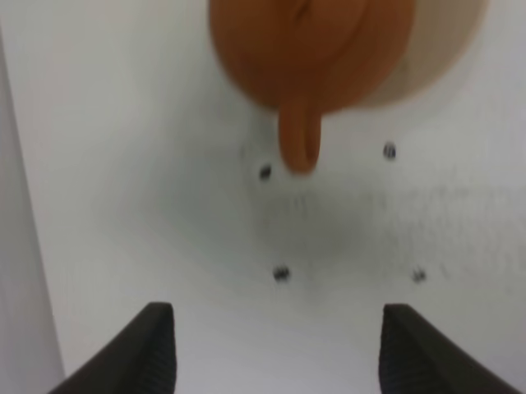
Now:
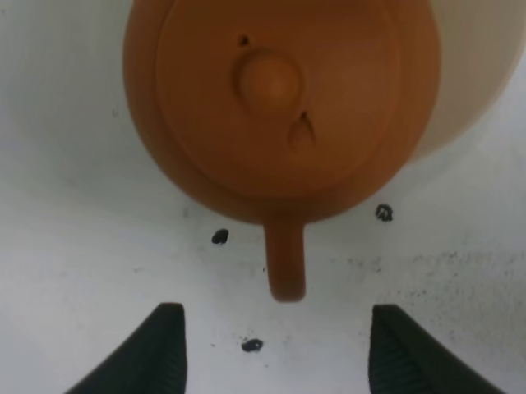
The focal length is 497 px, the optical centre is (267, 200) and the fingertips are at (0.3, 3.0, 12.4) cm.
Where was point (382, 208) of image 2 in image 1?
[388, 146]
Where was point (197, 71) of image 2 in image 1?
out of view
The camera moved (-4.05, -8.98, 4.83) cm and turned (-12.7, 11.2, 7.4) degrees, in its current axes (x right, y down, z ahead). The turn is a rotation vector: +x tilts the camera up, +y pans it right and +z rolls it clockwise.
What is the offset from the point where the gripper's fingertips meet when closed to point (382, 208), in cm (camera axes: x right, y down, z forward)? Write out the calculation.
Match in image 1: (388, 146)
Lens distortion: small
Corrected for the turn = (388, 146) rotated by (12.7, -11.2, -7.4) degrees = (277, 23)
Parallax in y = 23 - 208 = -185 px
Pixels from centre = 23 - 200 = -177 px
Depth = (focal length * move down - pixels from centre * move ahead) / parallax = (497 * (-8.98) - (-177) * 4.83) / (-185) = (-4463.06 - (-854.91)) / (-185) = -3608.15 / (-185) = 19.5 cm
Right of the camera = (x - centre x) * depth / focal length = (382 - 267) * 19.5 / 497 = 4.5 cm
Down from the camera = (y - centre y) * depth / focal length = (208 - 200) * 19.5 / 497 = 0.3 cm
Offset = (right, down, depth) - fingertips = (4.5, 0.3, 19.5) - (0.3, 3.0, 12.4) = (4.2, -2.7, 7.1) cm
Would closing now pinch that exact spot? no
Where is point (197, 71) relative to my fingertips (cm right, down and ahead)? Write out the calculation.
Match in image 1: out of view, so can't triangulate
Estimated depth ~ 12.0 cm
Right of the camera = (x - centre x) * depth / focal length = (197 - 267) * 12.0 / 497 = -1.7 cm
Down from the camera = (y - centre y) * depth / focal length = (71 - 200) * 12.0 / 497 = -3.1 cm
Offset = (right, down, depth) - fingertips = (-1.7, -3.1, 12.0) - (0.3, 3.0, 12.4) = (-2.0, -6.1, -0.4) cm
Would closing now pinch that exact spot? no
